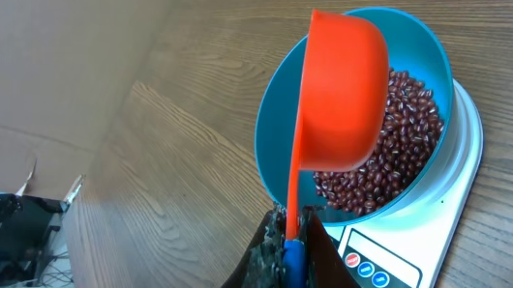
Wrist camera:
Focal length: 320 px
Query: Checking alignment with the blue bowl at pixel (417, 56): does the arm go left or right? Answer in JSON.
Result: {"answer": "right"}
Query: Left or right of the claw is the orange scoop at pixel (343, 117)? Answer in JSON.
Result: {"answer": "right"}
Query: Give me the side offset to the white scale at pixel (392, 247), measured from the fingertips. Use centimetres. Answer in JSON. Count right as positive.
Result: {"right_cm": 7.2}
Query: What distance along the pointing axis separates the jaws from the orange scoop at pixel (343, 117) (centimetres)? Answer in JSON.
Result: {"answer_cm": 1.0}
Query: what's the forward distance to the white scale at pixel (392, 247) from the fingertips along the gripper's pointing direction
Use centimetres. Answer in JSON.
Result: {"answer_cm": 11.0}
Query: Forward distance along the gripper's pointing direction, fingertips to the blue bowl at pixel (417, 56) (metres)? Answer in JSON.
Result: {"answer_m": 0.175}
